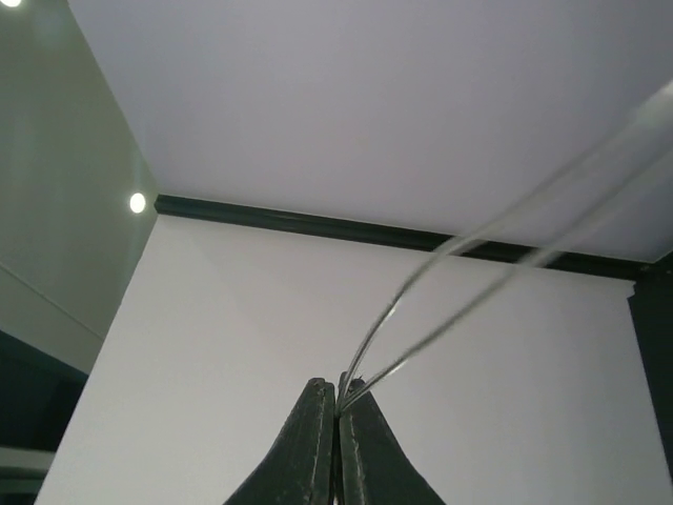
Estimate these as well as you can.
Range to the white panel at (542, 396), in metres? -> About 0.687 meters.
